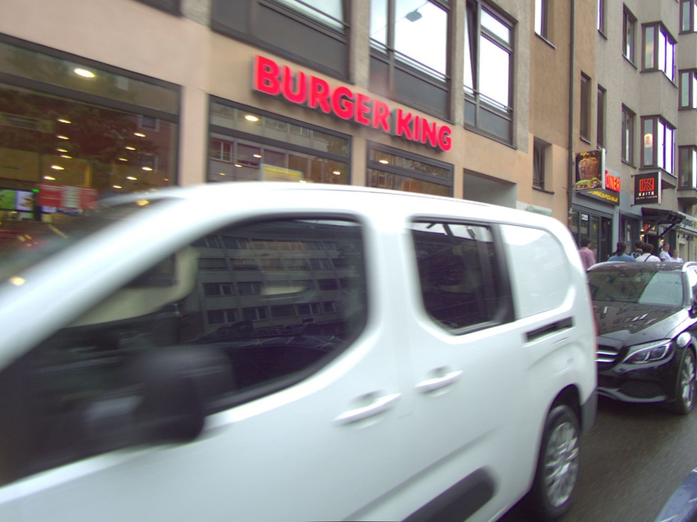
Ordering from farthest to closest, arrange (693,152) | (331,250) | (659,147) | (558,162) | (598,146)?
(693,152), (659,147), (598,146), (558,162), (331,250)

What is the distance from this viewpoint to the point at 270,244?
4.18ft

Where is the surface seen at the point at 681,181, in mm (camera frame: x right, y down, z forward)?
(14132, -3272, 18046)

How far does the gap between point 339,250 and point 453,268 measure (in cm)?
80

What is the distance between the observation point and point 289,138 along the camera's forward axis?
1455 mm

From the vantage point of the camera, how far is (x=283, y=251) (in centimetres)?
136

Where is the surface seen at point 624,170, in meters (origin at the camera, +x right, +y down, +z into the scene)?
(8.86, -2.81, 13.69)

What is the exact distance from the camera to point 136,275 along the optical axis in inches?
51.4

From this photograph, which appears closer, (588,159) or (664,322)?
(664,322)

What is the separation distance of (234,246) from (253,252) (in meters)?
0.07

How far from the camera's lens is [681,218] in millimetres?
15751

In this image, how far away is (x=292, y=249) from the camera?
1.36 meters

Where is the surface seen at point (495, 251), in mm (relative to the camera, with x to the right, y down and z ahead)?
(683, -43, 2002)

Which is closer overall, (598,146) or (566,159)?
(566,159)

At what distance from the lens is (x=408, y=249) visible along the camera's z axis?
68.5 inches

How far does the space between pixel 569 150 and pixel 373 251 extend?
11400mm

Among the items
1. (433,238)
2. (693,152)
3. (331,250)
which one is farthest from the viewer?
(693,152)

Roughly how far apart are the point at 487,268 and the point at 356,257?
28.3 inches

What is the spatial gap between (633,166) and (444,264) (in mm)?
15308

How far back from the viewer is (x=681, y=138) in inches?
710

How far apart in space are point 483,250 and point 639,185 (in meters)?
15.3

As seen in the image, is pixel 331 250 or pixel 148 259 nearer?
pixel 148 259

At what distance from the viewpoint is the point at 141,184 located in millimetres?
1665
